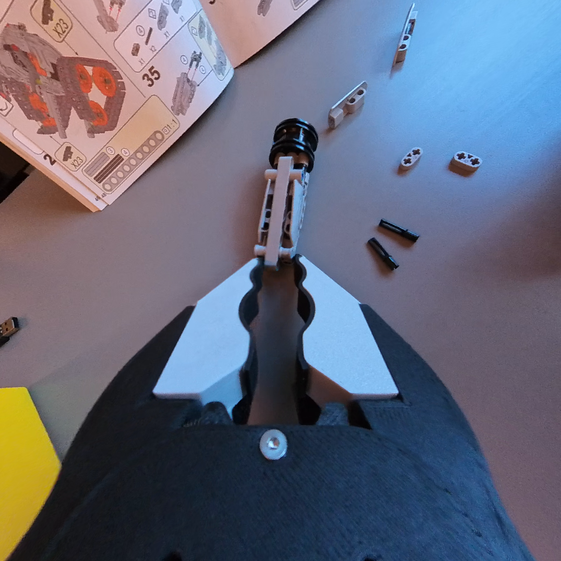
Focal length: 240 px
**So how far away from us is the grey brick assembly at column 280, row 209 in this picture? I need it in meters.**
0.141

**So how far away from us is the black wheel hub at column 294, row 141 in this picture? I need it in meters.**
0.144

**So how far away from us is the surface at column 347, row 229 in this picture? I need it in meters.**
0.152

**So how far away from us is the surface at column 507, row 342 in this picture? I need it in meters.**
0.117

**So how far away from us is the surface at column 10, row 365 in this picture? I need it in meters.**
0.194

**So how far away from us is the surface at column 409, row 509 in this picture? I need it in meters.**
0.041

